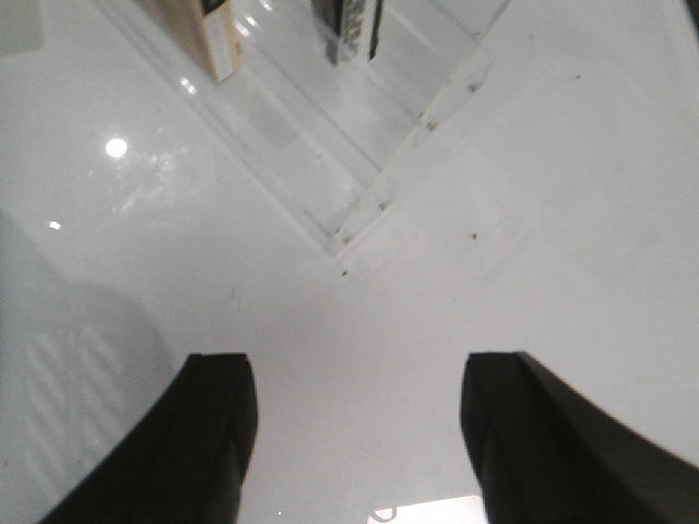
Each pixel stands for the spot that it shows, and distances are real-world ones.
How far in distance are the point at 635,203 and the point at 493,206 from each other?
9.9cm

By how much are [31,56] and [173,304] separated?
8.27 inches

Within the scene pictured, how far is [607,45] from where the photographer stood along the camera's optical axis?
40.9cm

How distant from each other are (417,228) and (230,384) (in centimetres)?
27.4

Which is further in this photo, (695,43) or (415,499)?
(695,43)

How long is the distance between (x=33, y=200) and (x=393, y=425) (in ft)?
0.890

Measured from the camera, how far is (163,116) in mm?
375

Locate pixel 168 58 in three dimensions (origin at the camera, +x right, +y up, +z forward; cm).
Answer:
(-12.7, 13.7, 38.7)

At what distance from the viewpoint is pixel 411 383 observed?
1.088ft

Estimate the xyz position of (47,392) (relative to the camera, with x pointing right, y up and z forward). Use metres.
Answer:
(-0.176, -0.084, 0.320)

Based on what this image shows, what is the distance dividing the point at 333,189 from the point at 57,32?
0.231m

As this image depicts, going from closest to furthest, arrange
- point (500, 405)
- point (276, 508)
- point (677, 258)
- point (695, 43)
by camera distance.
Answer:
point (500, 405) < point (276, 508) < point (677, 258) < point (695, 43)

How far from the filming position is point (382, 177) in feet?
1.205

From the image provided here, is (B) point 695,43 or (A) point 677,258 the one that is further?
(B) point 695,43

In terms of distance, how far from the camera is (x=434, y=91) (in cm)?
39.0

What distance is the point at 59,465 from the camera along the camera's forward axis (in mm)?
309

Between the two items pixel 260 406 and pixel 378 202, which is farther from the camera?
pixel 378 202

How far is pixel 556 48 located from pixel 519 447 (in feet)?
1.281

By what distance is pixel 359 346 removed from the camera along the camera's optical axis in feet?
1.104

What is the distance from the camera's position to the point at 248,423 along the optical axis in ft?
0.342

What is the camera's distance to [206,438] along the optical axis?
0.085 metres

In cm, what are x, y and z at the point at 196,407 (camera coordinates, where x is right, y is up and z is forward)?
(-2.5, -2.7, 9.1)

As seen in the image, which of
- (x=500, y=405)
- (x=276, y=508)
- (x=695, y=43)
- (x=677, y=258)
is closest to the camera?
(x=500, y=405)
